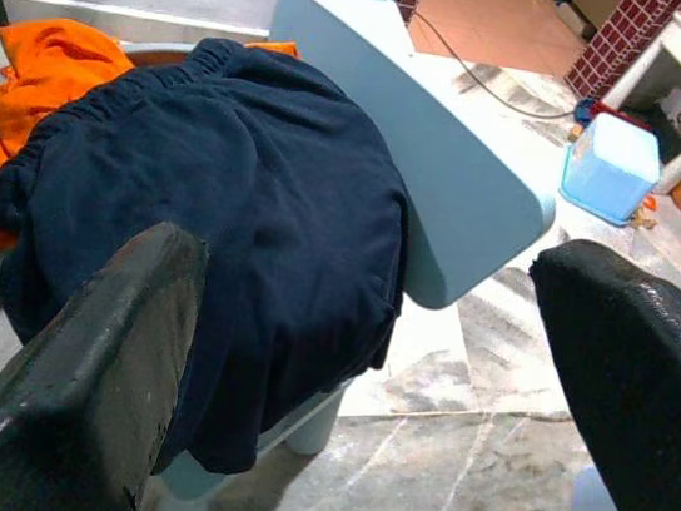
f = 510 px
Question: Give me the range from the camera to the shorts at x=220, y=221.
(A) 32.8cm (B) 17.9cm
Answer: (A)

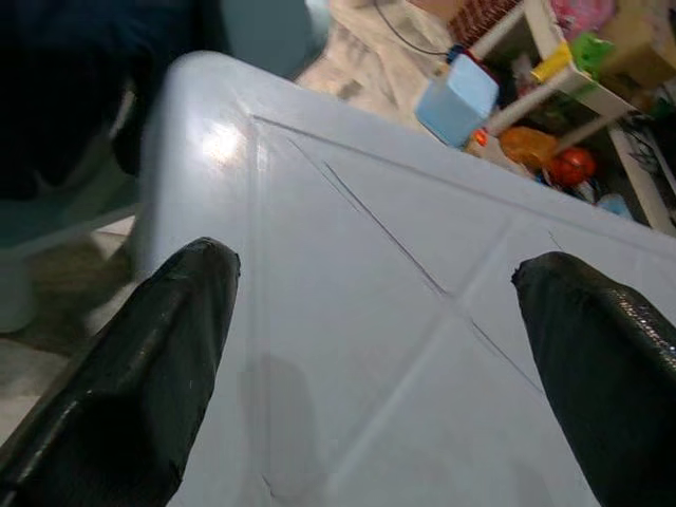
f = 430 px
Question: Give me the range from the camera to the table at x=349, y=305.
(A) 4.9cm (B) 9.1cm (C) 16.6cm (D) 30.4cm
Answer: (C)

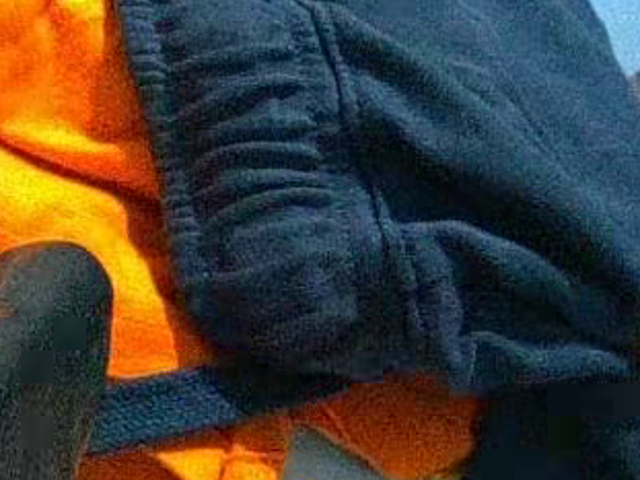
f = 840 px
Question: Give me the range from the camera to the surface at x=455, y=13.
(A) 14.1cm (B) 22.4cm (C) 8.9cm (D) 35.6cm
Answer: (B)

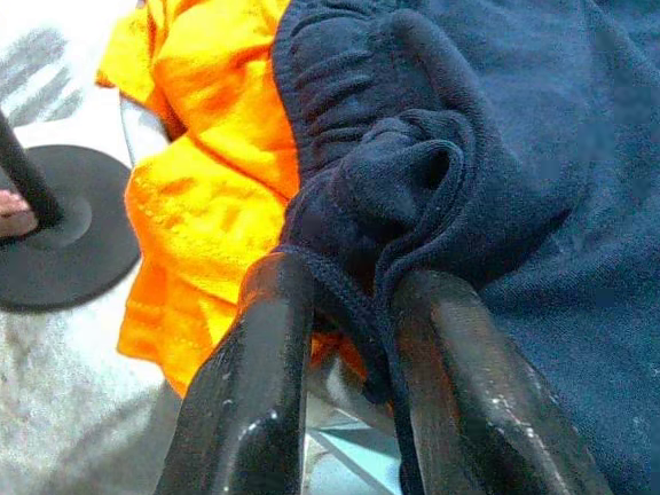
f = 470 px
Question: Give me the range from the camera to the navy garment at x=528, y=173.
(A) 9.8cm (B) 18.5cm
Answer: (A)

